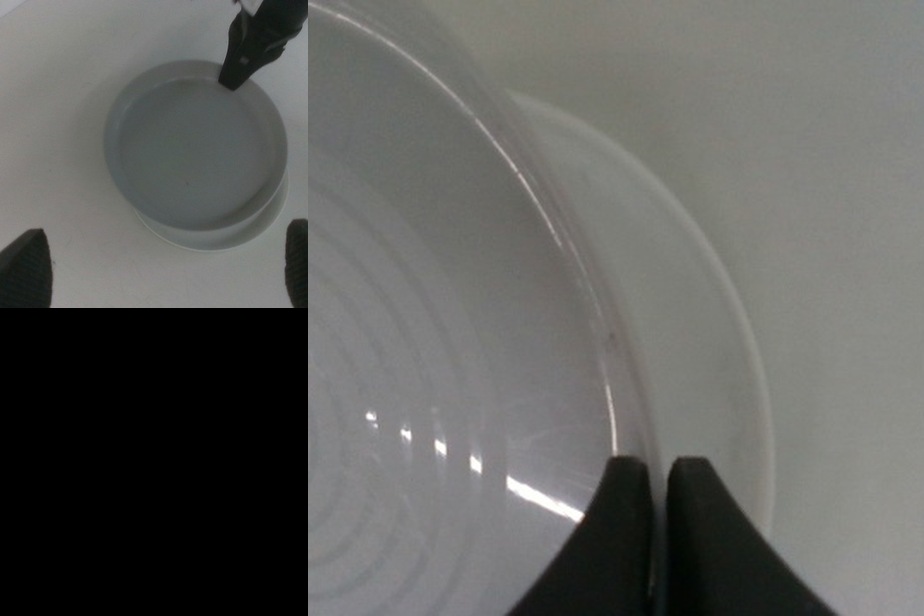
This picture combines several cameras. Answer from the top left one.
- What's the lateral misalignment of the white bowl at <227, 244> relative to the jaws? [centimeters]
- right 7.1cm
- Range to the white bowl at <227, 244>? [centimeters]
- approx. 41.7cm
